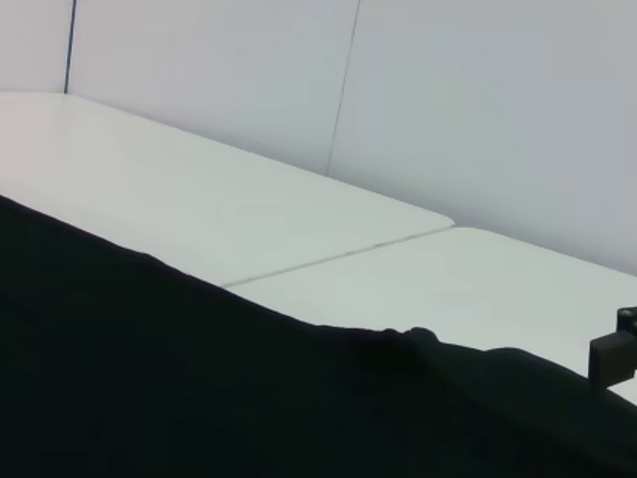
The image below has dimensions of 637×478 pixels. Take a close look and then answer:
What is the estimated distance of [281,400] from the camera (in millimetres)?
430

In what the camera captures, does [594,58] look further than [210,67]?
No

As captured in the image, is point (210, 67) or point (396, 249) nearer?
point (396, 249)

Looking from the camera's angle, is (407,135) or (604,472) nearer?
(604,472)

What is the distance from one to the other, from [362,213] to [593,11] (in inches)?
10.16

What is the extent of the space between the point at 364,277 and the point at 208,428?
27.7 cm

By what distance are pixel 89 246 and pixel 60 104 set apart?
494 mm

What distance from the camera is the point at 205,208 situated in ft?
2.46

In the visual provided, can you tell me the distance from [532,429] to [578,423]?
29 mm

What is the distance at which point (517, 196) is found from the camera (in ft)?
2.79

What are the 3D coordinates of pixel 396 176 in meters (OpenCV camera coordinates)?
(0.076, -0.062, 0.912)

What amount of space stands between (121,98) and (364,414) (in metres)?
0.73

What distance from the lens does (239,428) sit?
0.40m

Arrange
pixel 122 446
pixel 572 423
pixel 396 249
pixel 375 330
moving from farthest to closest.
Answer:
1. pixel 396 249
2. pixel 375 330
3. pixel 572 423
4. pixel 122 446

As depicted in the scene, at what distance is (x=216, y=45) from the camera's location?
3.267 feet

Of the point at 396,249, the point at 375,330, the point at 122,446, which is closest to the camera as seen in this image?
the point at 122,446

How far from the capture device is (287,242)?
705 mm

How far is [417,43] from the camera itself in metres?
0.88

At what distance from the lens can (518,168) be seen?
844 millimetres

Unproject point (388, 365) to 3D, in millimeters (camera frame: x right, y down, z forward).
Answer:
(37, 66, 483)

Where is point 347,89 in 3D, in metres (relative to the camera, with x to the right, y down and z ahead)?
(0.029, -0.148, 0.923)

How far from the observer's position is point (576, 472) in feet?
1.34

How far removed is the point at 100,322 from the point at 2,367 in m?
0.07
